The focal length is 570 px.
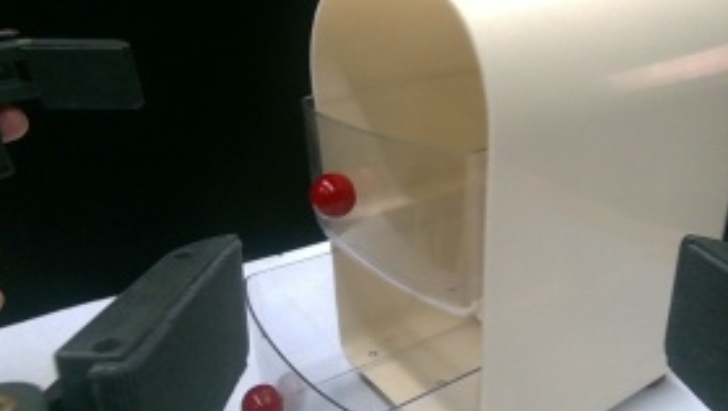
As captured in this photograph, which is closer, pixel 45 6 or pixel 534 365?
pixel 534 365

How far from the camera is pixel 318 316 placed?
0.330 metres

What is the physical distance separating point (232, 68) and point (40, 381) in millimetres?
825

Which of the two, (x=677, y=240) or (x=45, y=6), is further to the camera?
(x=45, y=6)

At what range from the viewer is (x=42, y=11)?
0.919 metres

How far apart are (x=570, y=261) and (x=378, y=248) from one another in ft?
0.243

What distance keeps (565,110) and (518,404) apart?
0.382 ft

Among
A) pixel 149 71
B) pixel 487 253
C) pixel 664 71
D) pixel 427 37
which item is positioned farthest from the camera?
pixel 149 71

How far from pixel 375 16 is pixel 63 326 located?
0.304 meters

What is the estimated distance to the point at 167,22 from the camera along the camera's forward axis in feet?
3.327

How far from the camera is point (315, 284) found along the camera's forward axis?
0.319 m

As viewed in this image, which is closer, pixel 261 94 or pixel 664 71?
pixel 664 71

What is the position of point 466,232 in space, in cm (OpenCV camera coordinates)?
(3.4, 0.9, 18.4)

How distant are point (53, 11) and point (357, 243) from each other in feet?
2.969

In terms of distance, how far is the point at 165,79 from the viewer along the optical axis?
102.8 cm

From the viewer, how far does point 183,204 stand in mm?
1087

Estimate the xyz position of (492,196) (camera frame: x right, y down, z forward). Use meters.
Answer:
(0.041, -0.003, 0.178)

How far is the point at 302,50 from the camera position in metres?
1.137

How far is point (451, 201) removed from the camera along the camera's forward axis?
0.186 metres

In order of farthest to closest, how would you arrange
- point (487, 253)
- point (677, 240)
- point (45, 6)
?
point (45, 6) > point (677, 240) > point (487, 253)

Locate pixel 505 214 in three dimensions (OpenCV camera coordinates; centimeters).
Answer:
(4.7, 0.3, 18.3)

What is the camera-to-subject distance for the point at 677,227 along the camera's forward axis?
241mm

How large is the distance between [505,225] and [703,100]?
0.360 feet
